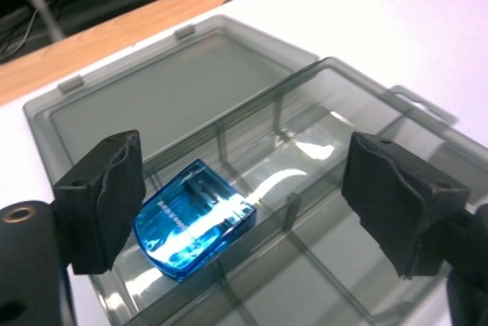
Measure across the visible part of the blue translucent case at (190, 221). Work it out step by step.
Physical size ≈ 6.1 cm
Edge pixels: (147, 258), (231, 186)
Apparent size = sqrt((231 - 147)^2 + (258 - 186)^2) = 111 px
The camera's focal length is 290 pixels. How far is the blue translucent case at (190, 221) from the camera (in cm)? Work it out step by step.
Distance = focal length * physical size / apparent size = 290 * 6.1 / 111 = 15.9 cm
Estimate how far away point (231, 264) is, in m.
0.155
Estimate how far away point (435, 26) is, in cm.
28.6
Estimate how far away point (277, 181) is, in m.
0.197
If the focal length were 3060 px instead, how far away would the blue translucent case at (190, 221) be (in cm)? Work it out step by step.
Distance = focal length * physical size / apparent size = 3060 * 6.1 / 111 = 168.2 cm
